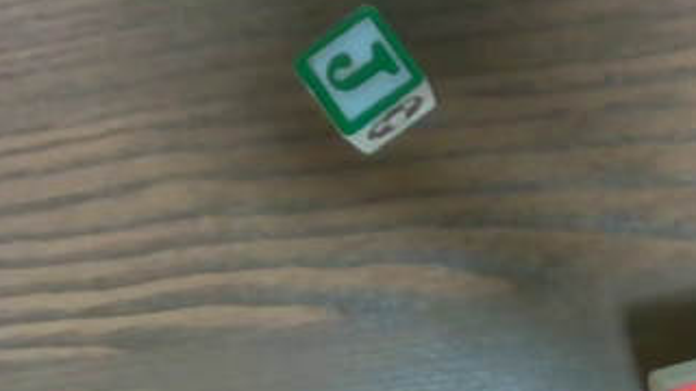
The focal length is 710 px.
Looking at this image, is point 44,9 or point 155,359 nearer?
point 155,359

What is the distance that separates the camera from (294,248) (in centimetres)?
24.2

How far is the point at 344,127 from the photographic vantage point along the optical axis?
0.693 ft

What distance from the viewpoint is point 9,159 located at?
0.879 feet

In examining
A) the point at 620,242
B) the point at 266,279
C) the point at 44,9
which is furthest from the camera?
the point at 44,9

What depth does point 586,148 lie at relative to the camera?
0.225m

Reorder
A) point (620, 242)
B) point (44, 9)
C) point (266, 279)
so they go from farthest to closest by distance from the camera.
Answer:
point (44, 9) > point (266, 279) > point (620, 242)

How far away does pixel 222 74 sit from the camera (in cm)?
25.4

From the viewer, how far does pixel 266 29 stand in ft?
0.828

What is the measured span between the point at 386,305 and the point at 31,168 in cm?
13.2

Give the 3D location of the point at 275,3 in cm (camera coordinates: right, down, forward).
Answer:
(-2.3, -6.5, 25.3)

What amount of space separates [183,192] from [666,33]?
170mm

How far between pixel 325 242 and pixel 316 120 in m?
0.041

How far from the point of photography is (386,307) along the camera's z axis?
0.767ft

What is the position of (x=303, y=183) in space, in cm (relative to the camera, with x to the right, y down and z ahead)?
(-1.4, -0.4, 24.4)

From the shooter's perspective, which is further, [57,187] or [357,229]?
[57,187]

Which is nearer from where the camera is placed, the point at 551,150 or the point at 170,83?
the point at 551,150

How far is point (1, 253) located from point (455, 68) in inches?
6.64

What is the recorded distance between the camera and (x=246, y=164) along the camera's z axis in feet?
0.817

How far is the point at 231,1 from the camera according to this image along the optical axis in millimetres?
256

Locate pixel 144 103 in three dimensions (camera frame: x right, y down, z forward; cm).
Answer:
(-6.8, -3.1, 25.9)

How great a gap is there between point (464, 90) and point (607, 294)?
0.082 meters

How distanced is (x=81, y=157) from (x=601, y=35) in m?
0.181
